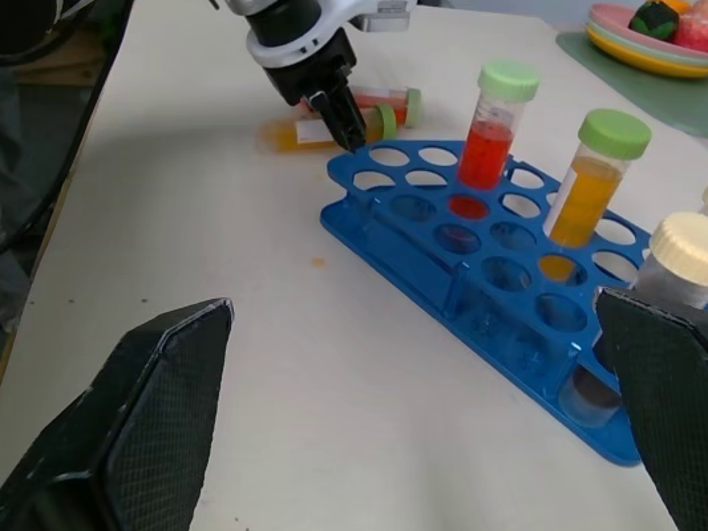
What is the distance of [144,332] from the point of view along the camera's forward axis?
0.078 m

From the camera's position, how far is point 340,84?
0.382 meters

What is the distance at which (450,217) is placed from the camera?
31.1 cm

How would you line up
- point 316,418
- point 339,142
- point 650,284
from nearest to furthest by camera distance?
point 650,284 → point 316,418 → point 339,142

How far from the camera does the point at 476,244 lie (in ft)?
0.991

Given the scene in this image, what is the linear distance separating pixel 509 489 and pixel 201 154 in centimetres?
32.1

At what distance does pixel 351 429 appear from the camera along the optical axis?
0.814ft

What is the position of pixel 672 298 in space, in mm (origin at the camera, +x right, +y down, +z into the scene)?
(121, 12, 193)

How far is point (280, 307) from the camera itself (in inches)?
11.89

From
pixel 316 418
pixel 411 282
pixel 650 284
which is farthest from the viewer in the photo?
pixel 411 282

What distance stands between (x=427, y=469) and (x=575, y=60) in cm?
64.8

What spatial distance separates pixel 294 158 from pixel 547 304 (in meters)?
0.236

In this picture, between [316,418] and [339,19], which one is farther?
[339,19]

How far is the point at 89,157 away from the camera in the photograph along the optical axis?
0.392m

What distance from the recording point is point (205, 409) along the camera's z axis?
0.084m

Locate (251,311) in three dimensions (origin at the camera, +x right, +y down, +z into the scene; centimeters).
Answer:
(-5.8, 2.6, 29.7)

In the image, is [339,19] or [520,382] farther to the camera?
[339,19]

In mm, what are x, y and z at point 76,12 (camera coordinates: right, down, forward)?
(-157, -143, 299)

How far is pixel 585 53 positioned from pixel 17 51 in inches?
27.08

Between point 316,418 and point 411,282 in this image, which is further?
point 411,282

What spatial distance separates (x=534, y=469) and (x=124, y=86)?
1.497 ft

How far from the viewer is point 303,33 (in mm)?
352

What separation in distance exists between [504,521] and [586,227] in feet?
0.545
